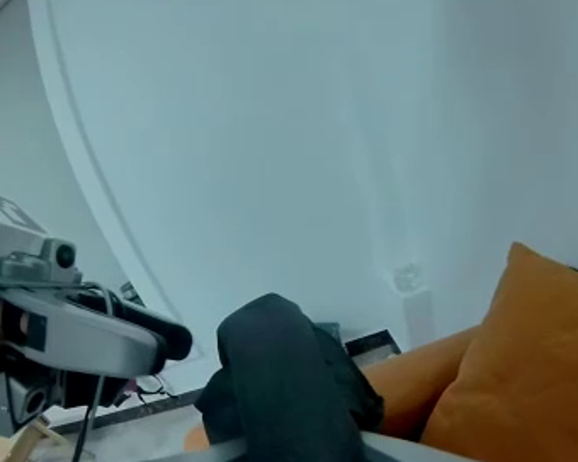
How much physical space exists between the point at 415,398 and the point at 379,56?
0.80 meters

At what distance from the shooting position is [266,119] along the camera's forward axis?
0.83 m

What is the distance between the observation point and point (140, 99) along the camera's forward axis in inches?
32.39

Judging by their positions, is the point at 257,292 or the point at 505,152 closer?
the point at 505,152

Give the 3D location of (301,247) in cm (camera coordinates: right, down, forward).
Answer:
(4.5, 5.6, 91.9)

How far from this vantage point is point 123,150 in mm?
857

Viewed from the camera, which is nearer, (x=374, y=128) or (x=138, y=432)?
(x=374, y=128)

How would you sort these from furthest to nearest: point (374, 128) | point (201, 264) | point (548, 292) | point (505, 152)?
point (201, 264) > point (374, 128) > point (505, 152) > point (548, 292)

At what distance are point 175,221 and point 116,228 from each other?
0.25 metres

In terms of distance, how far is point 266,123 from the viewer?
837mm

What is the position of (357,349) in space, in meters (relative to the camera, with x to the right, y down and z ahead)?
(0.317, 0.543, 1.073)

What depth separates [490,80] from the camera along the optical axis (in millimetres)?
321

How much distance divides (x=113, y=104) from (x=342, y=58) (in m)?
0.77

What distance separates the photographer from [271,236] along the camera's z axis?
0.91 meters

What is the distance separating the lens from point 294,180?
2.861 feet

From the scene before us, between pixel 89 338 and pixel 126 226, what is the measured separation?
0.95 metres

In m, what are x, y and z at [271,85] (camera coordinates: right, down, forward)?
(-0.064, -0.468, 0.811)

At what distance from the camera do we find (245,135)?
0.85m

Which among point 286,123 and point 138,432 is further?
point 138,432

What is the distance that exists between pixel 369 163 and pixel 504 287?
2.074 feet

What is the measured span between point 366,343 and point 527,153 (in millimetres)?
1009

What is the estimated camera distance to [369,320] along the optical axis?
0.99 m

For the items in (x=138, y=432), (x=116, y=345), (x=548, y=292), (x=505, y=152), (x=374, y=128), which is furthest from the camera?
(x=138, y=432)
